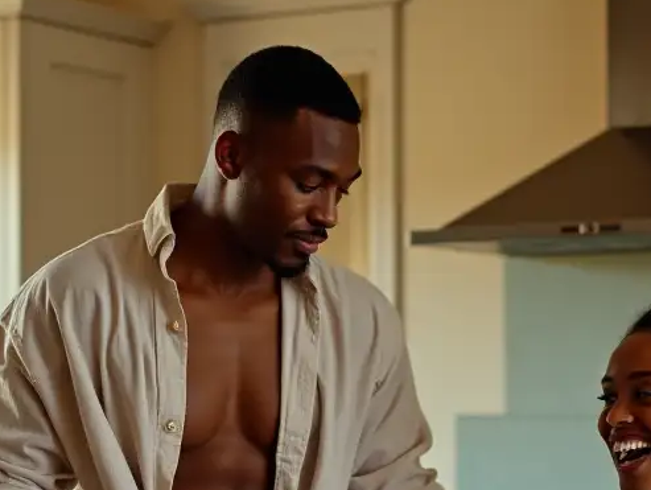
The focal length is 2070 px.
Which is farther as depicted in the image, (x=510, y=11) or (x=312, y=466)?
(x=510, y=11)

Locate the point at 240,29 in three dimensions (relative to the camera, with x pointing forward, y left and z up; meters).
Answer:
(5.15, 0.21, 0.53)

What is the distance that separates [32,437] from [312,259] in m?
0.45

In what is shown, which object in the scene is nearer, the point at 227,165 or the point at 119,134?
the point at 227,165

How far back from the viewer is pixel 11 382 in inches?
106

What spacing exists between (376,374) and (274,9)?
2.38 m

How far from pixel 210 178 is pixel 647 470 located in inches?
26.8

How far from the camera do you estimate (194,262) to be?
9.01 ft

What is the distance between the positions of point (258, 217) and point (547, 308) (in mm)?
2233

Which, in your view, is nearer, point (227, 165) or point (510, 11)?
point (227, 165)

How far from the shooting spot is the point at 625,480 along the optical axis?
8.68ft

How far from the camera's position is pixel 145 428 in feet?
8.64

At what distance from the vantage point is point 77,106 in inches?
199

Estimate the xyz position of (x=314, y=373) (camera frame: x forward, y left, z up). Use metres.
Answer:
(2.74, 0.01, -0.17)

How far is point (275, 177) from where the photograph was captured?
258cm

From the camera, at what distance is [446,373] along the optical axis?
4.87 m

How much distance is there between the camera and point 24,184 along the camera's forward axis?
4.86 meters

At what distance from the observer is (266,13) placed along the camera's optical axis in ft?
16.7

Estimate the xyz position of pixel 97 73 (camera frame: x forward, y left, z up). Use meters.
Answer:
(5.11, 0.56, 0.42)

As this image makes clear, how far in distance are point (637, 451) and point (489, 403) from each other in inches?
85.8

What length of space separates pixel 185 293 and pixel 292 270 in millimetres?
168
